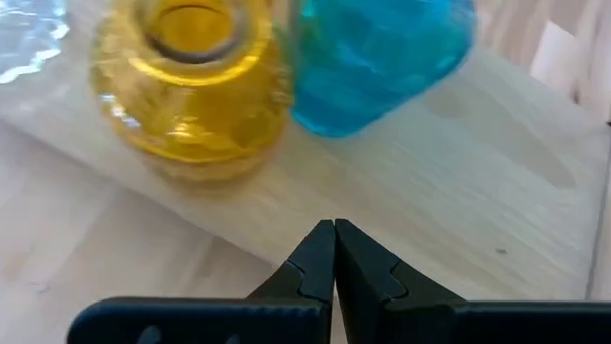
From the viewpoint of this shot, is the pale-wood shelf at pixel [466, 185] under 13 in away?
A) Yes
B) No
A
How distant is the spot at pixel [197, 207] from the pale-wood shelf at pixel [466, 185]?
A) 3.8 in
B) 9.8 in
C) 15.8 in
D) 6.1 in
D
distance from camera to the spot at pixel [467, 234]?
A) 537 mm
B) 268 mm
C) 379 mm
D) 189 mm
D
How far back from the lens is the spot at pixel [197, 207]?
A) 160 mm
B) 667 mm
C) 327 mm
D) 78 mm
A
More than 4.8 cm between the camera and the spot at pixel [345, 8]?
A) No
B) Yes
B
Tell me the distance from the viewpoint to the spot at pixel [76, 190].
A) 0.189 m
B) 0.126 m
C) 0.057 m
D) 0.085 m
A
